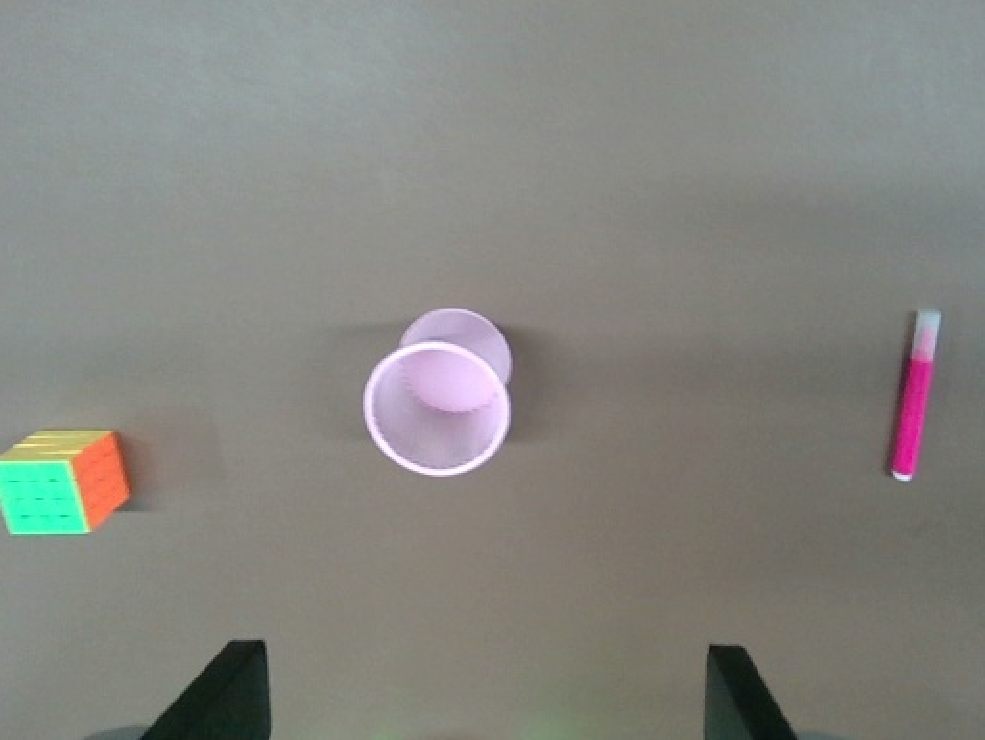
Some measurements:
[INFO] move to the pink cup @ (x=436, y=394) in tool frame (centimeters; count right and up and forward as positive): (-6.3, 3.9, 40.0)
